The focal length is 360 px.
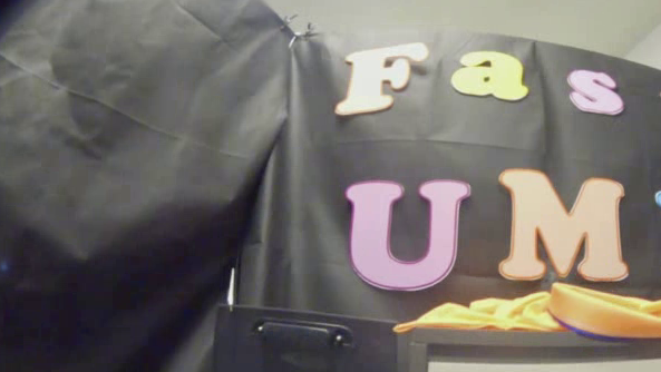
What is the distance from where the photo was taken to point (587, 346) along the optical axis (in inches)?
8.30

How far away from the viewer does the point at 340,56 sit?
1.120 m

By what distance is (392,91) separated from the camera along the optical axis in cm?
100.2

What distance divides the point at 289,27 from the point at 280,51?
236 millimetres

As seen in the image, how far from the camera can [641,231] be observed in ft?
2.111

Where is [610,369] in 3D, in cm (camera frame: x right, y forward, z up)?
(22.4, 19.6, -16.7)

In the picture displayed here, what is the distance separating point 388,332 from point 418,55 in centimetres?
90.6

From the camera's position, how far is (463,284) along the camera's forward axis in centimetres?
73.6

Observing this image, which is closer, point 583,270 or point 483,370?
point 483,370

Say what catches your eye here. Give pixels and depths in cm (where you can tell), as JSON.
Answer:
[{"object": "black cloth wall", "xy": [106, 198]}, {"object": "clothes", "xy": [567, 311], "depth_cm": 23.3}]

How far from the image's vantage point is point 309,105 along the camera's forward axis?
1042mm

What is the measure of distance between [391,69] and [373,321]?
0.816 m

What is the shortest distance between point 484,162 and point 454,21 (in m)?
1.664

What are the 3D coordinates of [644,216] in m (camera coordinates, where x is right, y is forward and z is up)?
(0.756, 0.657, -0.038)

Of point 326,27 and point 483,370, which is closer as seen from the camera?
point 483,370

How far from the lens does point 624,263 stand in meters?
0.623

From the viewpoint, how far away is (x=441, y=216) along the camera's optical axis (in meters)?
0.808

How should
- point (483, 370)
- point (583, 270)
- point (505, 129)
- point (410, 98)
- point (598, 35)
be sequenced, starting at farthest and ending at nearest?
point (598, 35)
point (410, 98)
point (505, 129)
point (583, 270)
point (483, 370)
